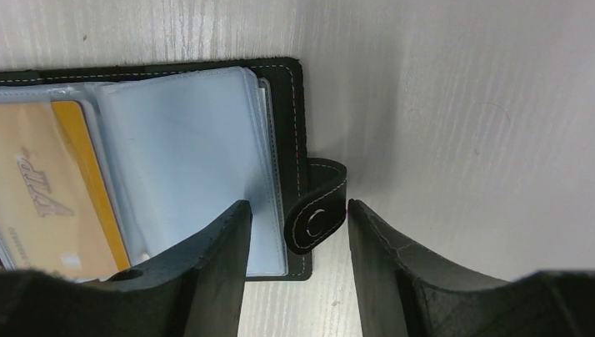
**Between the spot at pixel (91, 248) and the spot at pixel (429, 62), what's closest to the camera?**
the spot at pixel (429, 62)

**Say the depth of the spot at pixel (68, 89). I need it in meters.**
0.137 meters

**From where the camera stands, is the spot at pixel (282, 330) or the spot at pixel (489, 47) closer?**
the spot at pixel (489, 47)

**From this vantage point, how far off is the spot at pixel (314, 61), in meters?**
0.133 meters

